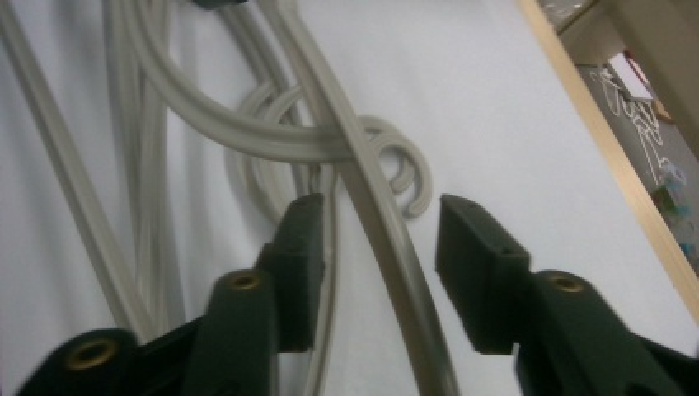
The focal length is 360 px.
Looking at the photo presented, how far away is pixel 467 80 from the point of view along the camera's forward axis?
0.338m

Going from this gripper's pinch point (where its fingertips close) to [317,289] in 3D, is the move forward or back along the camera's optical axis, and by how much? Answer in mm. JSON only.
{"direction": "back", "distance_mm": 28}

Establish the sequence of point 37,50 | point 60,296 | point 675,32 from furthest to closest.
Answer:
1. point 675,32
2. point 37,50
3. point 60,296

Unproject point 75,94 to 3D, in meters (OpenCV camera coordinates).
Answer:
(-0.150, -0.057, 0.195)

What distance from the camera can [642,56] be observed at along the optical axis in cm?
136.1

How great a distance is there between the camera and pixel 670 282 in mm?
343

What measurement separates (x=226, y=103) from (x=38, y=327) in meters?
0.150

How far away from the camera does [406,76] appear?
1.002 ft

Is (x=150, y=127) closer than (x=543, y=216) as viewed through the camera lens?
Yes

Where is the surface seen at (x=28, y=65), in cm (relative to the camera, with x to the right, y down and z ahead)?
(-17.2, -7.2, 19.1)

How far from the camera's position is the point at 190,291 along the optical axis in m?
0.182

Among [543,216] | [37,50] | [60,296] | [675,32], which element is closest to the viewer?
[60,296]

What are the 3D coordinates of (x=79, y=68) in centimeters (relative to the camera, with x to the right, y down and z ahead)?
(-15.2, -7.4, 20.2)

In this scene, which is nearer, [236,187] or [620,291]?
[236,187]

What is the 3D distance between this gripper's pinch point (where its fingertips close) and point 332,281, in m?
0.106

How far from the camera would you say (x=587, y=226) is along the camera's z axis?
327 mm

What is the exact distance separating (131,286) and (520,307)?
0.561 feet

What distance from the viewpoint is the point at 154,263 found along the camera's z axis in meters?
0.179

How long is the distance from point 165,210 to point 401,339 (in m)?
0.154

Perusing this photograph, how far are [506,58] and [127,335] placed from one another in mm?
417

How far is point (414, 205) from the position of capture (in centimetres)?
25.4

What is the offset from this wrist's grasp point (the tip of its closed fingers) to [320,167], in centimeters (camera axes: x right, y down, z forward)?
(-2.6, -2.8, 11.4)

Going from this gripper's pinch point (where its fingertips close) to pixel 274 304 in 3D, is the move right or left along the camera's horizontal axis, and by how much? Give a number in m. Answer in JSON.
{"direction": "left", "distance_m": 0.022}

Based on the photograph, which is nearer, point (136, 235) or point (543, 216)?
point (136, 235)

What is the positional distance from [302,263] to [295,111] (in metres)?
0.177

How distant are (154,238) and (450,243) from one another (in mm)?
155

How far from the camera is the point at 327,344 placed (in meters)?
0.190
